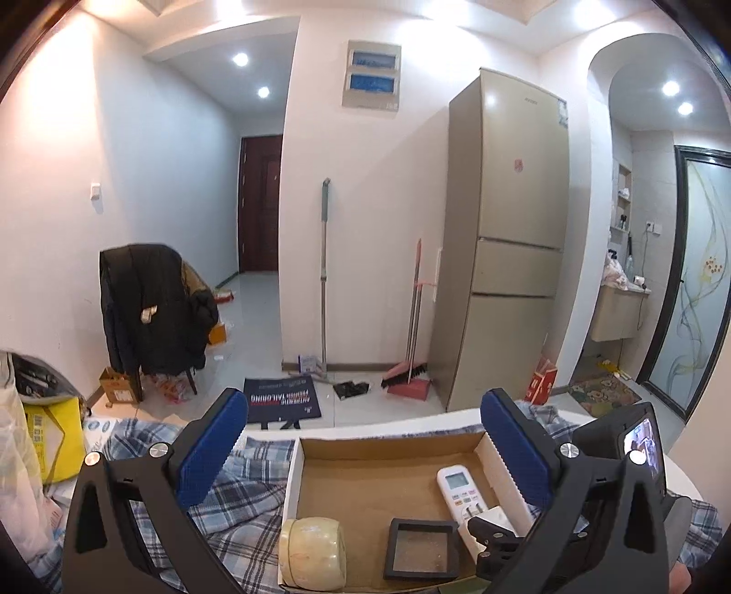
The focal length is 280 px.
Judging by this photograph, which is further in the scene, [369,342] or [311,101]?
[369,342]

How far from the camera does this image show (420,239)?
1418 millimetres

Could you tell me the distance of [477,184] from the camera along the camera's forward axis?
3.483 feet

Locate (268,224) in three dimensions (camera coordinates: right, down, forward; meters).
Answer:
(-1.416, -1.234, 3.827)

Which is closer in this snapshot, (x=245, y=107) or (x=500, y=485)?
(x=500, y=485)

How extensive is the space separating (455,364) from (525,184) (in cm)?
92.4

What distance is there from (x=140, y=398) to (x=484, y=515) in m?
1.802

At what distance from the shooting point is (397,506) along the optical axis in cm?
25.1

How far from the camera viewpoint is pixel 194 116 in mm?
1984

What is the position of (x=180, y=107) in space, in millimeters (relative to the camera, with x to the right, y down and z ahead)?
(-1742, -1892, 1686)

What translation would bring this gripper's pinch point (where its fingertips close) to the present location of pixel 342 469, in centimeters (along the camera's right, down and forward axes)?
(-2.7, 15.7, 16.5)

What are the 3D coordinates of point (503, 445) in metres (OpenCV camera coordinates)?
(0.050, 0.050, 0.085)

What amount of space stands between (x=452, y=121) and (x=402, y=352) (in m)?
1.440

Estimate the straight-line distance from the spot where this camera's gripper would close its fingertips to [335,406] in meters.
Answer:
1.435

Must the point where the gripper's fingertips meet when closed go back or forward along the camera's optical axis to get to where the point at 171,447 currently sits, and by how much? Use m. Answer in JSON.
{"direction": "back", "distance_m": 0.069}

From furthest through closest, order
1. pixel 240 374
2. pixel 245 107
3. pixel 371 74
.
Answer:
pixel 245 107 > pixel 240 374 > pixel 371 74

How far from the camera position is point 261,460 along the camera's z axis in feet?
0.955

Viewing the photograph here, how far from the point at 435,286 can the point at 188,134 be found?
274.5cm

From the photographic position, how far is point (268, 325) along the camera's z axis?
238.9 centimetres

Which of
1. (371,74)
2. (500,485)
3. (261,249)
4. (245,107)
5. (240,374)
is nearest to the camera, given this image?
(500,485)

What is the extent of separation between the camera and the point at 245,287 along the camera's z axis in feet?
11.098

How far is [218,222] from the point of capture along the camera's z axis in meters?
3.138

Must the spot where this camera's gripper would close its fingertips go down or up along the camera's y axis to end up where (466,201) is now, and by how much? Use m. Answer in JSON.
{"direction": "up", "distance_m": 0.535}

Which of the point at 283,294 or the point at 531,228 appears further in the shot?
the point at 283,294

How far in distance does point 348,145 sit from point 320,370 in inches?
52.55

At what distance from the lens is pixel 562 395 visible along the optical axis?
59.86 inches

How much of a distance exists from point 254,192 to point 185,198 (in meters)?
1.539
